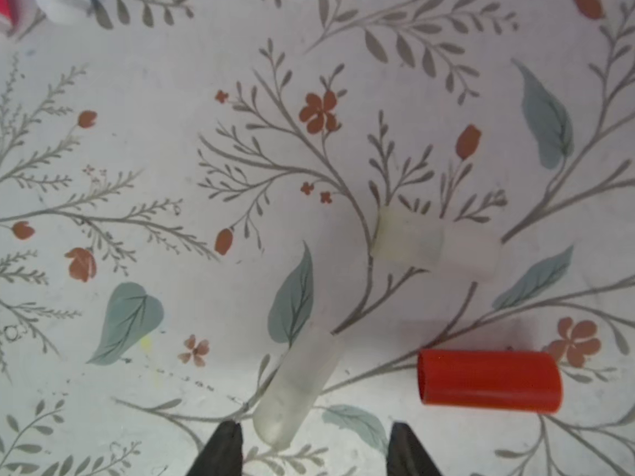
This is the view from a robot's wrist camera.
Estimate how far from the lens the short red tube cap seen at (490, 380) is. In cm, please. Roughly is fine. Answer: 11
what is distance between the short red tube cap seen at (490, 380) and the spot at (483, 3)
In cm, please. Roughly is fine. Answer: 11
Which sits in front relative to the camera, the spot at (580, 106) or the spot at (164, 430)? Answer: spot at (580, 106)
